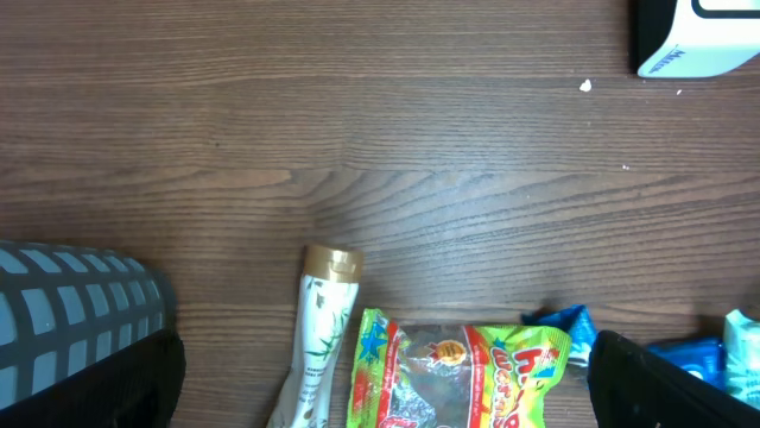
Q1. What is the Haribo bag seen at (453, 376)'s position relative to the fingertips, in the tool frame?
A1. right by 5.7 centimetres, down by 17.7 centimetres, forward by 14.8 centimetres

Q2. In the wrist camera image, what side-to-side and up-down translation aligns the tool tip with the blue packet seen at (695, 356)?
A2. right by 26.2 centimetres, down by 17.3 centimetres

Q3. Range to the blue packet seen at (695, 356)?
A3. 31.9 centimetres

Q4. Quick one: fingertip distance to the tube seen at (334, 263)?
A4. 21.1 centimetres

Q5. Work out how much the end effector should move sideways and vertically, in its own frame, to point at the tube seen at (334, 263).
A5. left by 3.7 centimetres, down by 9.5 centimetres

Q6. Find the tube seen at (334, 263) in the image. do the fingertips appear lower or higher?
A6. lower

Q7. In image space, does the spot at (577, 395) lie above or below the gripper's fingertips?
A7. below

